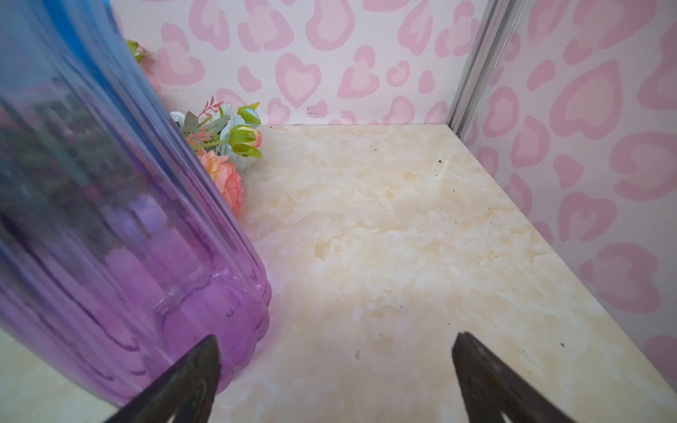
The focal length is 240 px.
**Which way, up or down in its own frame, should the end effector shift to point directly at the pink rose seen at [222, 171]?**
Go up.

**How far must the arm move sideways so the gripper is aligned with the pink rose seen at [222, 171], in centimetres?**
About 9.8 cm left, I think.

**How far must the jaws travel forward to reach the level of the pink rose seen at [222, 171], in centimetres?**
14.1 cm in the pointing direction.

